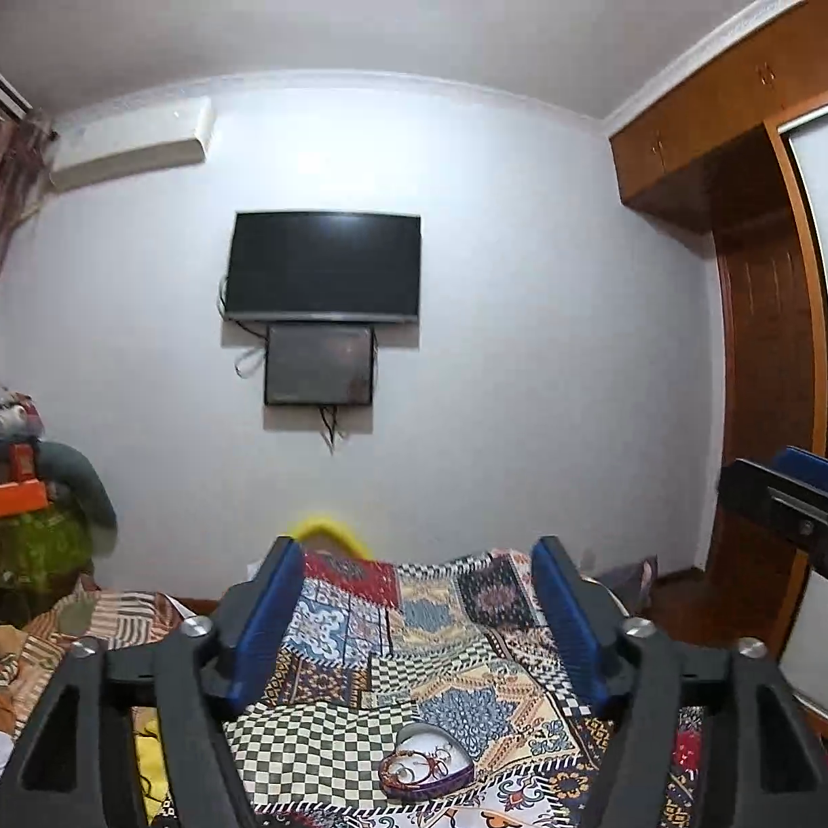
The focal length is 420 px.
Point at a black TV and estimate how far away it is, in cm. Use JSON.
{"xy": [325, 265], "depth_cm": 143.1}
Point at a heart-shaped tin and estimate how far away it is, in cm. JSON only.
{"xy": [426, 759], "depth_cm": 35.6}
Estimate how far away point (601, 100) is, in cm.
146.1
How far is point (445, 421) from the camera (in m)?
1.637
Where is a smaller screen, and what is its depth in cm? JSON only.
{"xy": [320, 364], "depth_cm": 145.7}
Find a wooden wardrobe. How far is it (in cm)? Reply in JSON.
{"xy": [769, 353], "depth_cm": 150.2}
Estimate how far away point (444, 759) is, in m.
0.360
